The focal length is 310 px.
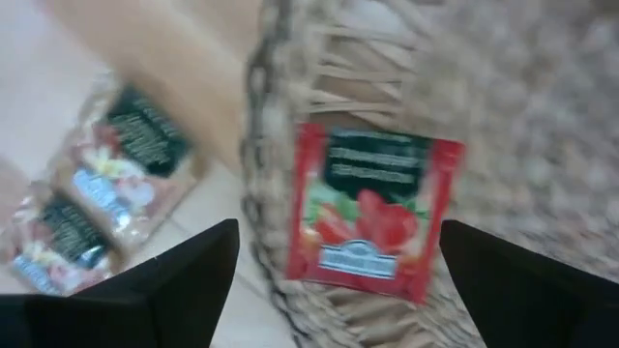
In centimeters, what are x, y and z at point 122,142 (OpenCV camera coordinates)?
(-9.3, -1.6, 15.4)

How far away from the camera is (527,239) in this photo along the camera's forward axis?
0.427 feet

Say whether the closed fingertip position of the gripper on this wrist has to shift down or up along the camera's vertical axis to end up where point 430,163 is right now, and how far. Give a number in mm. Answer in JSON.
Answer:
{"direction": "up", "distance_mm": 23}

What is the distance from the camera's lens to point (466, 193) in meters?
0.129

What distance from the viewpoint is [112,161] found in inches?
6.23

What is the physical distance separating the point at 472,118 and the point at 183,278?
11.5 cm

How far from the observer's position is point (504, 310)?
0.077m

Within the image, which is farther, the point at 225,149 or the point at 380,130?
the point at 225,149

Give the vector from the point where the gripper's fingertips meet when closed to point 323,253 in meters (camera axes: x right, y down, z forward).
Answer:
(-0.005, 0.017, 0.034)

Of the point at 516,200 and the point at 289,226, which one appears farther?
the point at 289,226

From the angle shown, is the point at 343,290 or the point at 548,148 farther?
the point at 343,290

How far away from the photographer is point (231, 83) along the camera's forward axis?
141 millimetres

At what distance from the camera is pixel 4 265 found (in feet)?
0.651

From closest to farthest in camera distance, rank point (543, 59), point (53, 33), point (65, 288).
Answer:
point (543, 59), point (53, 33), point (65, 288)

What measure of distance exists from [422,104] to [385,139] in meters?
0.020

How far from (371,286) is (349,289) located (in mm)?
11

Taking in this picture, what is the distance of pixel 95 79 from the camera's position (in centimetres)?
15.3

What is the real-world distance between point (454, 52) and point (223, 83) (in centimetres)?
9.6

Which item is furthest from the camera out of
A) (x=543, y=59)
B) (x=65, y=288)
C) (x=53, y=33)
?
(x=65, y=288)

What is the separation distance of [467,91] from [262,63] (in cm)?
8.4

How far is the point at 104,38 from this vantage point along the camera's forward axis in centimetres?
14.6

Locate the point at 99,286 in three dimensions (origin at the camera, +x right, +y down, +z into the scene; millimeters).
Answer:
(-42, 22, 62)

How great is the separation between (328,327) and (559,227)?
11.6cm

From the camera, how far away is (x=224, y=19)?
0.134 m

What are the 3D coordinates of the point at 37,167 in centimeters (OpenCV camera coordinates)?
(-15.3, -0.5, 17.4)

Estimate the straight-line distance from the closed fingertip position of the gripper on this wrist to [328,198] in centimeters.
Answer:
3.0

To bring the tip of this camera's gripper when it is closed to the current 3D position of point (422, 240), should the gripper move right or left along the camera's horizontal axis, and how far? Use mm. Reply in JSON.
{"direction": "right", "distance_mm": 37}
